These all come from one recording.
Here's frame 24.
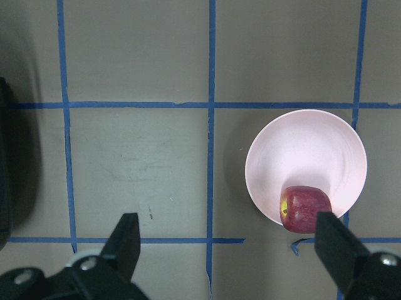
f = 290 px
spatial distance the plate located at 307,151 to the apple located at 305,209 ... 4.3 inches
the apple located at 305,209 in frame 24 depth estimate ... 16.9 inches
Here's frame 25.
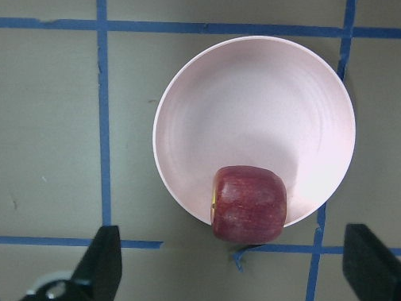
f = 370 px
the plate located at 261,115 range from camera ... 15.0 inches
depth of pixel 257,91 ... 14.7 inches
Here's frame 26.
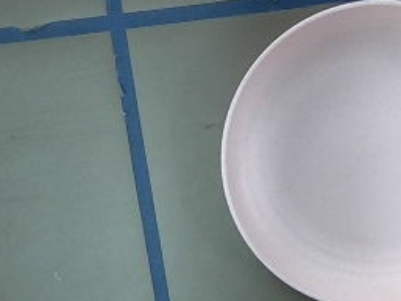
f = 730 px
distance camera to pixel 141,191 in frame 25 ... 16.1 inches
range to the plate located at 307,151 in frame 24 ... 19.4 inches
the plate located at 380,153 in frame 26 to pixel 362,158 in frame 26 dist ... 0.5 inches
